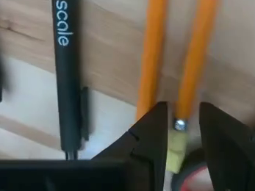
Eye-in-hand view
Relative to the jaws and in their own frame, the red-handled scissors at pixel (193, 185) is 0.8 centimetres to the right, 5.0 centimetres down and 0.5 centimetres forward.
